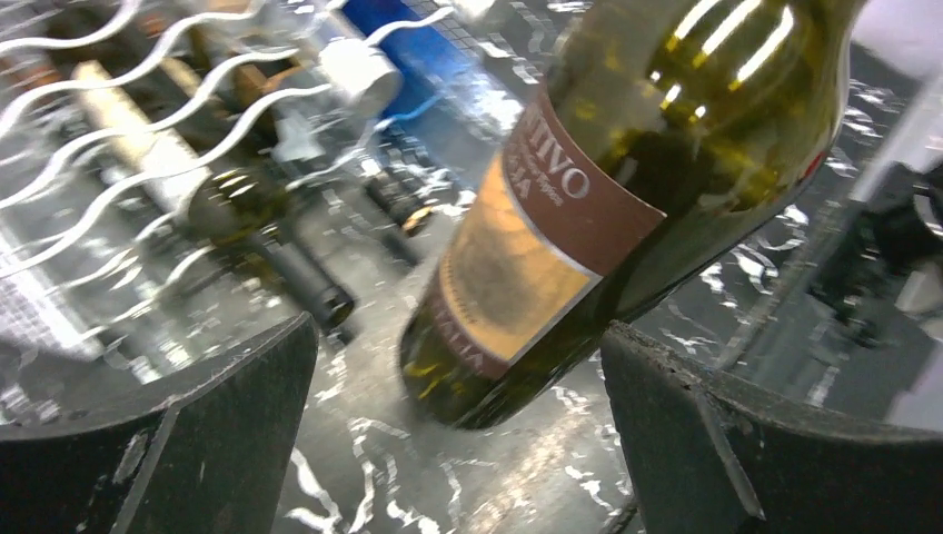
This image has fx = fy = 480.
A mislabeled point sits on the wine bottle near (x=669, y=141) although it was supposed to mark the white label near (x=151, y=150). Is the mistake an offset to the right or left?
Right.
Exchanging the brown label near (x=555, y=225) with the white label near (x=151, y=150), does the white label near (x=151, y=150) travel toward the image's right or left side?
Right.
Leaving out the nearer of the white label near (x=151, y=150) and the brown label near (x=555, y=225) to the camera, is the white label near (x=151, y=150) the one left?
Yes.
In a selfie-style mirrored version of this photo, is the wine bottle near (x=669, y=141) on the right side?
No.
